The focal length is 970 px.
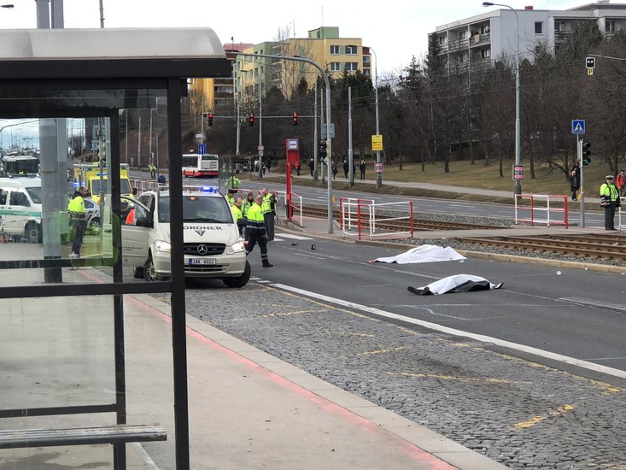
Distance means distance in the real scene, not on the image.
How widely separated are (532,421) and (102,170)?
402 centimetres

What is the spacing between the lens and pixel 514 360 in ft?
35.0

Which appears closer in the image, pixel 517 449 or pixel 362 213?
pixel 517 449

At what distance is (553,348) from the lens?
11487mm

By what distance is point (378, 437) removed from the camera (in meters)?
6.87

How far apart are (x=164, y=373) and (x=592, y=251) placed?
677 inches

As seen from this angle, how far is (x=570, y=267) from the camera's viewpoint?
20969mm

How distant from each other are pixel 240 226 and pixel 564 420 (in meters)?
16.2

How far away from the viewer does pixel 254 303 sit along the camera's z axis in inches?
628

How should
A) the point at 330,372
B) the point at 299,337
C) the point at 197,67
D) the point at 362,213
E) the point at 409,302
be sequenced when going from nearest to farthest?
the point at 197,67 → the point at 330,372 → the point at 299,337 → the point at 409,302 → the point at 362,213

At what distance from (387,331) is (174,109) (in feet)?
27.4

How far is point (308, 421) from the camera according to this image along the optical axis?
24.1 feet

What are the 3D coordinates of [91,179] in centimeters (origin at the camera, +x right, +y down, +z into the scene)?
(-131, -33, 568)

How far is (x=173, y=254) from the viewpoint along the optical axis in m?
4.91

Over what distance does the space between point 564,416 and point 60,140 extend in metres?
4.65

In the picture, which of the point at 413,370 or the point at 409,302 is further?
the point at 409,302

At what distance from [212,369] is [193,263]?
8.44 m

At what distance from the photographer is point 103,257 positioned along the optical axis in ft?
18.3

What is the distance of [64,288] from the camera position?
194 inches

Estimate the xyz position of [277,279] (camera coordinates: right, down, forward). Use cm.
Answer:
(-73, 93, 2005)

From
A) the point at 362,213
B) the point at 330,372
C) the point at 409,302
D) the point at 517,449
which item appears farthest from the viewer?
the point at 362,213

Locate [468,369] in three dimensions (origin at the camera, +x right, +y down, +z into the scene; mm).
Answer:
(1611, 1395, 10099)

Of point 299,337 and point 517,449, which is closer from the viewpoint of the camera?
point 517,449
